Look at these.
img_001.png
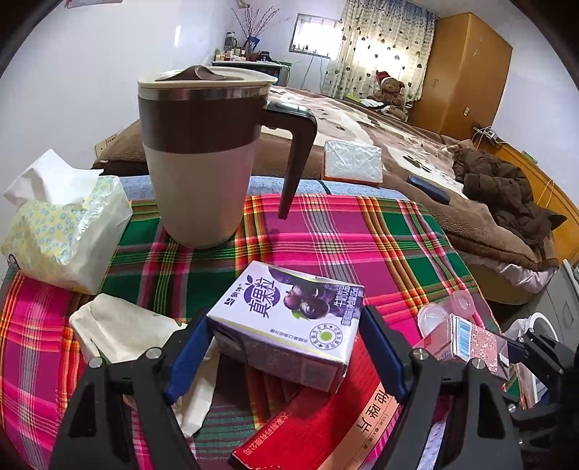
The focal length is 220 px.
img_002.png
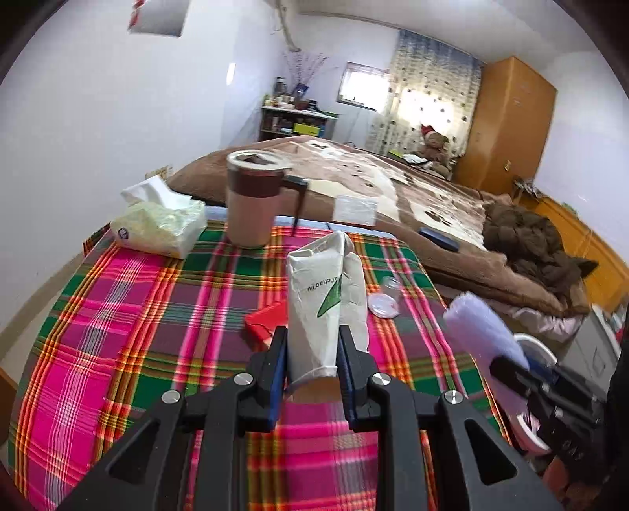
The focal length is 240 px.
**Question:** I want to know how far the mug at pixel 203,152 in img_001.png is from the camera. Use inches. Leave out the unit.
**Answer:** 4.3

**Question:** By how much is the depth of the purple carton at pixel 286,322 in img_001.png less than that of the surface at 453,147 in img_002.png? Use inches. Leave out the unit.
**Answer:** 75.3

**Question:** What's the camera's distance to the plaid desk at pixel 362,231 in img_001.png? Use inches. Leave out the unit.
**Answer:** 8.8

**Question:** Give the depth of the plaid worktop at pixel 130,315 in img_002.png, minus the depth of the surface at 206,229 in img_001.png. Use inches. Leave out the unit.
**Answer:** 2.1

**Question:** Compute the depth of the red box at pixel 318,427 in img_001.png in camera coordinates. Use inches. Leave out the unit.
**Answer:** 3.4

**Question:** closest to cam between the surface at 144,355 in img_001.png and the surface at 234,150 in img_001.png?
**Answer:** surface at 144,355 in img_001.png

